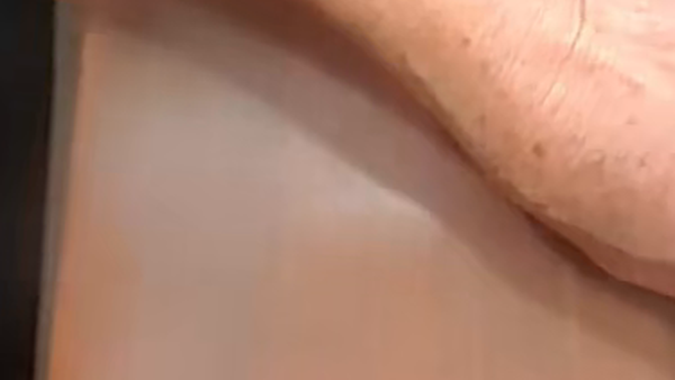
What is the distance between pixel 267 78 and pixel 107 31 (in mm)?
53

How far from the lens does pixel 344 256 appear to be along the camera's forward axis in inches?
12.20

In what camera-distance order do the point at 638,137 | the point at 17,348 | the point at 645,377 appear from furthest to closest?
the point at 17,348
the point at 645,377
the point at 638,137

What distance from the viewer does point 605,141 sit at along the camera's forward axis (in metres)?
0.246

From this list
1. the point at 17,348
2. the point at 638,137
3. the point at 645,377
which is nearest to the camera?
the point at 638,137

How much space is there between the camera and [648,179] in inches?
9.62

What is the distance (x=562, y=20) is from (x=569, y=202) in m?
0.046

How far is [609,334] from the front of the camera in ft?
0.991

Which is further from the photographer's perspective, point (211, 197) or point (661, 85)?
point (211, 197)

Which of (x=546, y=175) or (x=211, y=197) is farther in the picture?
(x=211, y=197)

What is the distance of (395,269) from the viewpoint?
0.308m

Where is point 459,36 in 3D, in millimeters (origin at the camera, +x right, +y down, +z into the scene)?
(30, -37, 245)

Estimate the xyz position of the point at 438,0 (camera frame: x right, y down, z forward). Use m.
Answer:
(0.024, -0.046, 0.243)

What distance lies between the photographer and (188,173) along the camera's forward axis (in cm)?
31.4

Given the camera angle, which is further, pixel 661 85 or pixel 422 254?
pixel 422 254

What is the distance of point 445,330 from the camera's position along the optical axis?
0.997 ft

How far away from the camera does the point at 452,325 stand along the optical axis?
304 millimetres

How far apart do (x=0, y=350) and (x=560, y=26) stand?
0.355 m

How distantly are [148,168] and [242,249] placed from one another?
3.8 centimetres

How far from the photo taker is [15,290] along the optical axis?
0.502 metres

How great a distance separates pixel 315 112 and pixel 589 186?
97 millimetres

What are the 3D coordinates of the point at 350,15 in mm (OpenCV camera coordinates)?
(3, -43, 249)
